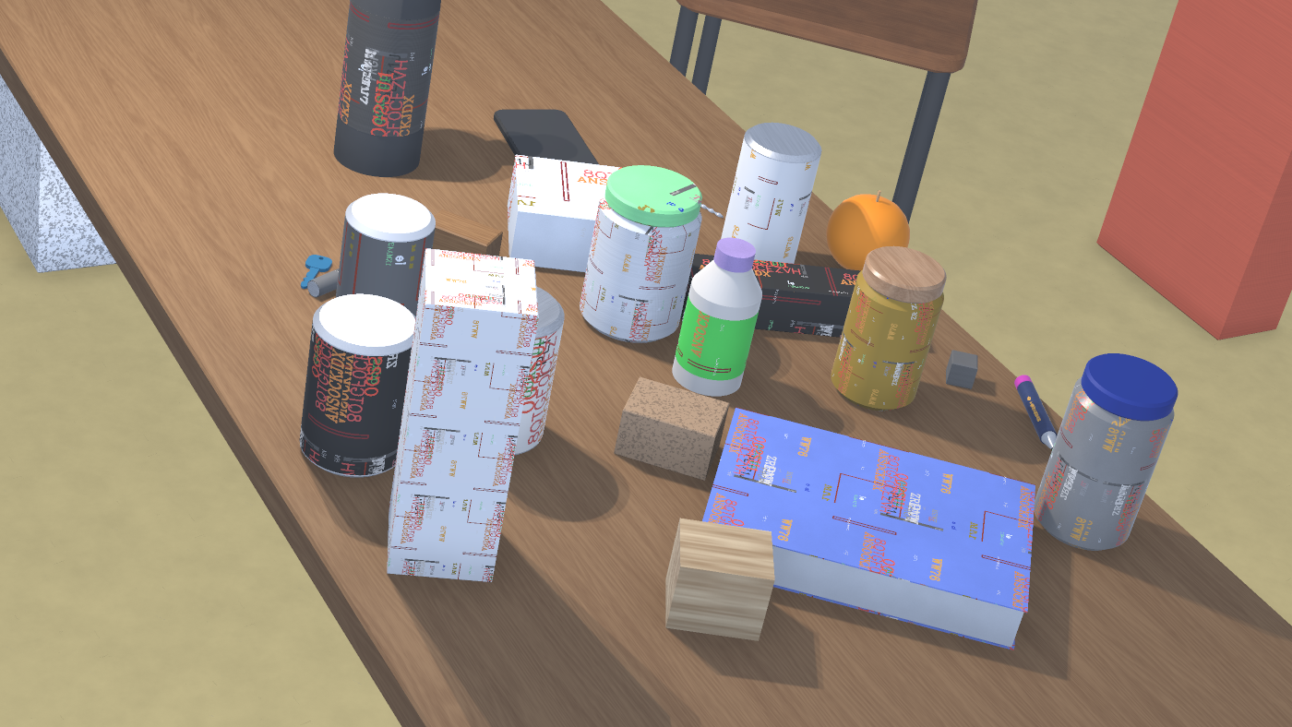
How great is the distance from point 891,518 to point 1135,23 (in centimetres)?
330.7

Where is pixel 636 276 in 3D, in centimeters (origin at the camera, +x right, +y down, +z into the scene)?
(-0.8, -6.8, 164.1)

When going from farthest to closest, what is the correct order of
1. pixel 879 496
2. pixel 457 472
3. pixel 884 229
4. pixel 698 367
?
pixel 884 229 → pixel 698 367 → pixel 879 496 → pixel 457 472

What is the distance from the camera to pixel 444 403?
1317 millimetres

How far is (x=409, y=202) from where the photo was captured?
155.8 cm

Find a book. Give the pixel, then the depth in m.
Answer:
(880, 526), 1.473 m

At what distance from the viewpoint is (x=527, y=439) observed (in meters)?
1.518

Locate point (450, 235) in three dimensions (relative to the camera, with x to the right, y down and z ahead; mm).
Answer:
(-160, -105, 1723)

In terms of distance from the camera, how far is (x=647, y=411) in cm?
153.1

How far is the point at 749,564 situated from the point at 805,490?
0.419 feet

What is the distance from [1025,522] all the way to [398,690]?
478mm

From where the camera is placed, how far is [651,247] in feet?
5.338

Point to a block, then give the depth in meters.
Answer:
(465, 235), 1.721 meters

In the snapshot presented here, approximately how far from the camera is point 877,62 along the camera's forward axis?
4134 millimetres

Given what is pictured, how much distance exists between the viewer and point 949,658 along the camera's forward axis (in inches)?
55.89

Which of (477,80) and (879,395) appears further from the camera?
(477,80)

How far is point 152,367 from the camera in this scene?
284.5cm

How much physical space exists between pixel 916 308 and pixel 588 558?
34.5 cm
